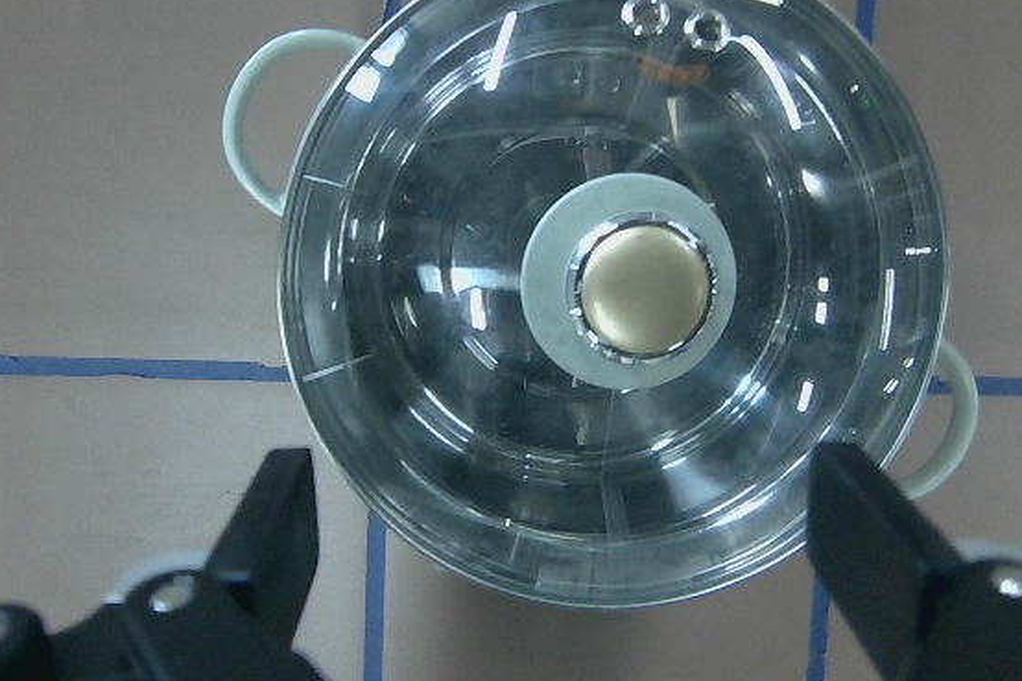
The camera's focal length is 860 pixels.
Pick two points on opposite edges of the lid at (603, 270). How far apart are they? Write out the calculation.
Actual size ≈ 23.4 cm
Opposite edges: (284, 252), (945, 291)
Size in pixels = sqrt((945 - 284)^2 + (291 - 252)^2) = 662 px
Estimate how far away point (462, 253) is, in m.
0.378
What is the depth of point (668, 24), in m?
0.287
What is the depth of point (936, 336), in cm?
30.5
